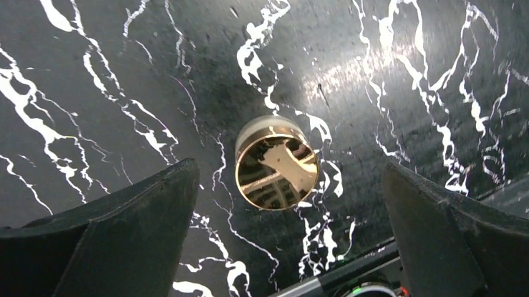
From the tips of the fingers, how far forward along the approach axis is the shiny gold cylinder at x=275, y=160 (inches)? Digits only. 1.2
